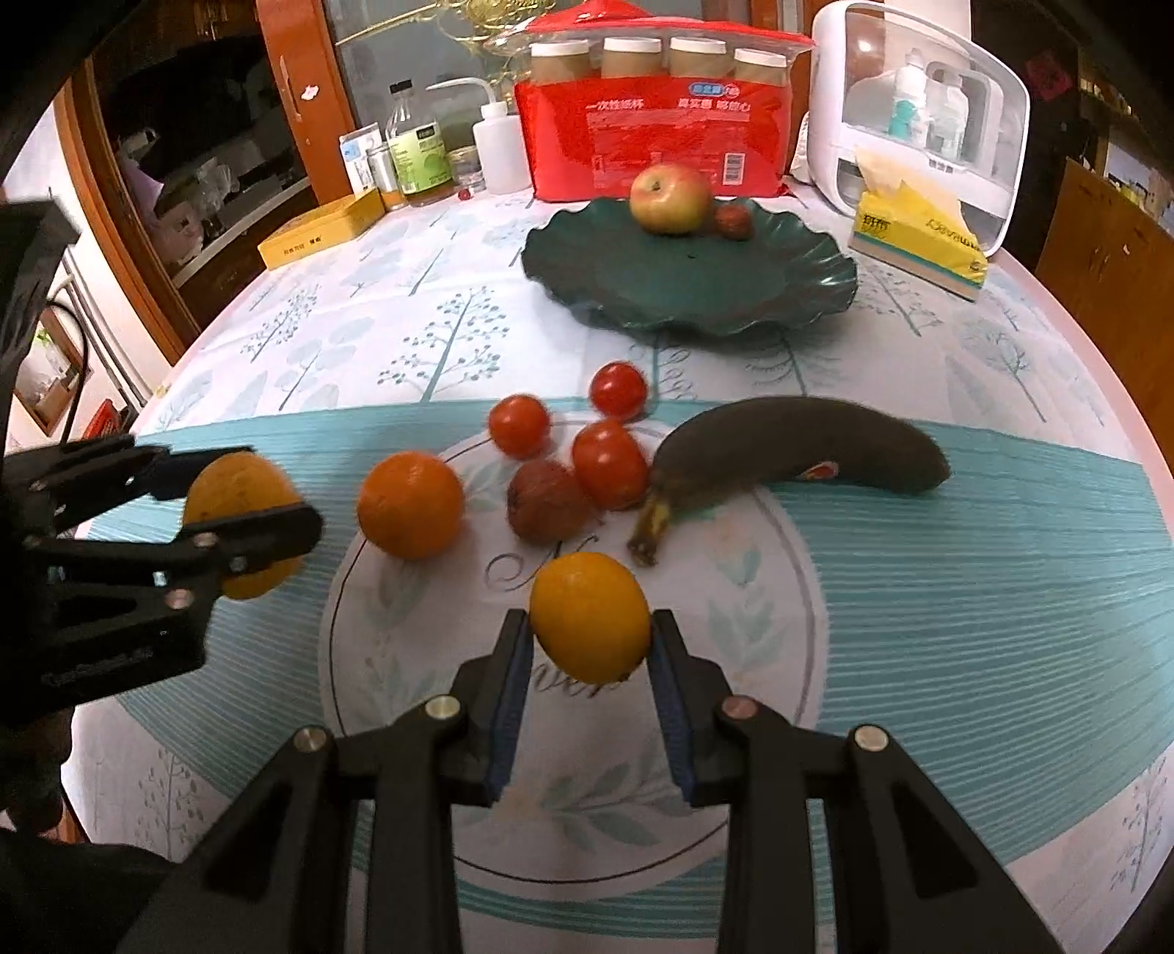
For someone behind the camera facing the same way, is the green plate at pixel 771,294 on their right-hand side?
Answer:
Yes.
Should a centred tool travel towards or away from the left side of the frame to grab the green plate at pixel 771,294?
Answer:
Away from.
